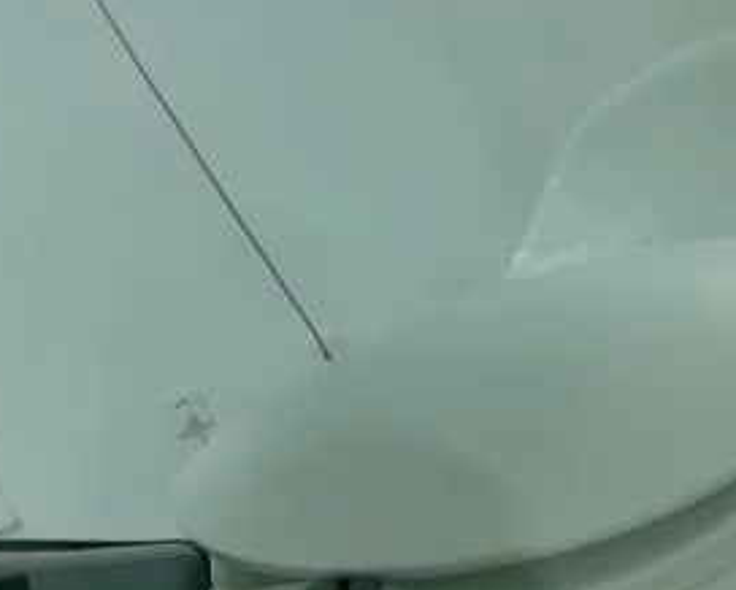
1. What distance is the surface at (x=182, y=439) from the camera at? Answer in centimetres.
approx. 81.7 cm
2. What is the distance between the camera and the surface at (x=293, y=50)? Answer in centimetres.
approx. 94.1 cm
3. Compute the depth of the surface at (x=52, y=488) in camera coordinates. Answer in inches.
approx. 28.8 in
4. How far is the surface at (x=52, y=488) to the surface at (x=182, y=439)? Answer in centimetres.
approx. 35.8 cm
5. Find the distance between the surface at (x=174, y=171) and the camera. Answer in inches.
approx. 33.6 in
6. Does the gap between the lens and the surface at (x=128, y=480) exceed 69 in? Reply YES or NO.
NO
